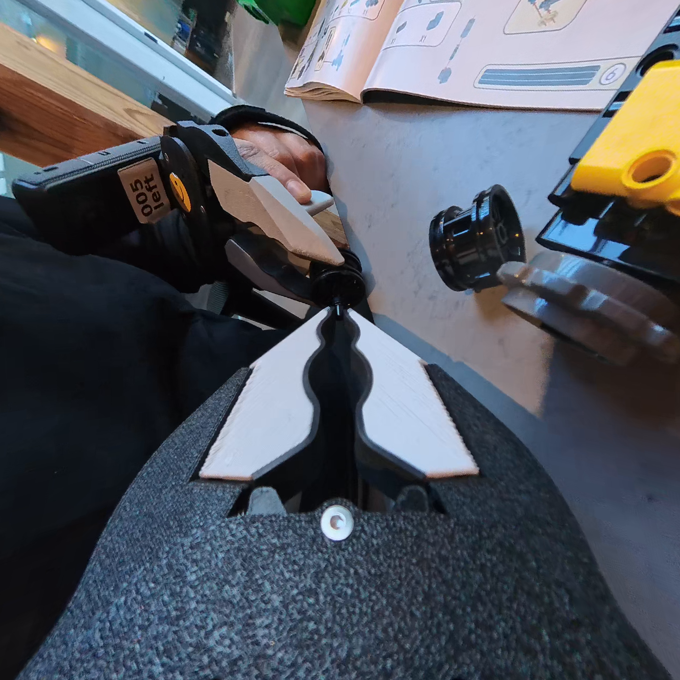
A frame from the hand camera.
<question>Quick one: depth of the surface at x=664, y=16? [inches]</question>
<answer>approximately 3.3 in</answer>
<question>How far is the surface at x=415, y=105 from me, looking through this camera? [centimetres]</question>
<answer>approximately 16.1 cm</answer>
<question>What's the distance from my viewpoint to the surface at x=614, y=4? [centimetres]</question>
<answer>approximately 9.4 cm</answer>
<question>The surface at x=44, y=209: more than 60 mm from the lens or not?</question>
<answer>yep</answer>
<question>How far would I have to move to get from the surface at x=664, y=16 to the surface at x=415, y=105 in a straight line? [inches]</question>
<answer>approximately 4.0 in</answer>
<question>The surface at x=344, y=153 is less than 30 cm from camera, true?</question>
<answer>yep</answer>
